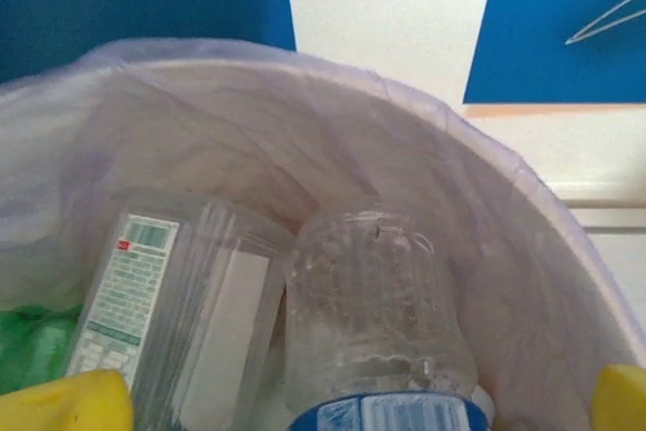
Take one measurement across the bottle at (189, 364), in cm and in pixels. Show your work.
Real span ≈ 6.6 cm
Edges: (79, 334), (259, 383)
Span in pixels = sqrt((259 - 79)^2 + (383 - 334)^2) = 187 px
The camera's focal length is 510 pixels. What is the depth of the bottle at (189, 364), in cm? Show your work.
Depth = focal length * real span / span in pixels = 510 * 6.6 / 187 = 18.0 cm
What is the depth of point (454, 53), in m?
0.35
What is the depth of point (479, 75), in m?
0.37
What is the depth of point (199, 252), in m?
0.18
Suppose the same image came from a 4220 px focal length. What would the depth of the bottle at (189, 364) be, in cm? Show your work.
Depth = focal length * real span / span in pixels = 4220 * 6.6 / 187 = 148.9 cm
